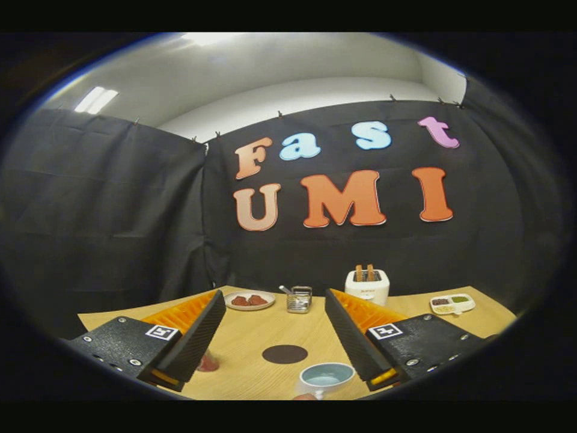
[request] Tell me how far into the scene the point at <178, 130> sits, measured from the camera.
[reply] About 187.8 cm.
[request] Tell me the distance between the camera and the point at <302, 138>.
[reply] About 106.0 cm.
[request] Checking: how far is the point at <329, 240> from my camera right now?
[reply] About 94.5 cm.
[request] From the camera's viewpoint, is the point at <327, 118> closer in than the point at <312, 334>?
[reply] Nope.
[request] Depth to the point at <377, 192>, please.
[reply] About 84.7 cm.
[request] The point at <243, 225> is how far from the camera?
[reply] About 121.5 cm.
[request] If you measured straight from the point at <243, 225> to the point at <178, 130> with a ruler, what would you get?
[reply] About 173.9 cm.
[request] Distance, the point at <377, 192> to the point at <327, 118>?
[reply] About 56.7 cm.
